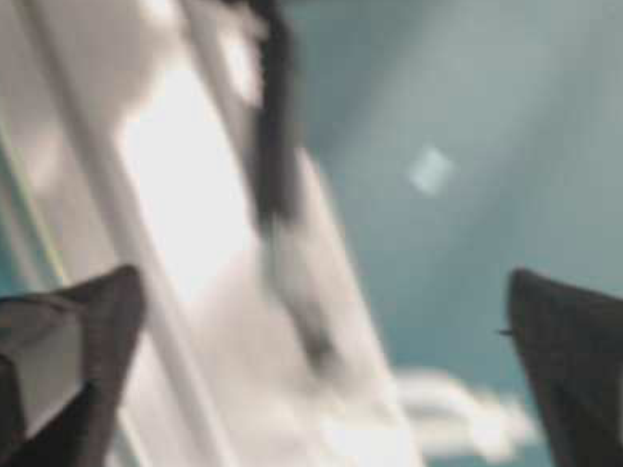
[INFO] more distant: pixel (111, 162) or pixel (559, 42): Pixel (559, 42).
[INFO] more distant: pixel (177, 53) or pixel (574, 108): Pixel (574, 108).
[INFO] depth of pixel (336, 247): 21 centimetres.
